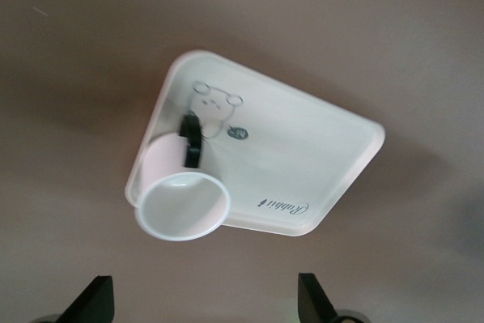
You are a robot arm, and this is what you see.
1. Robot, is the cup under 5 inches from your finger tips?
No.
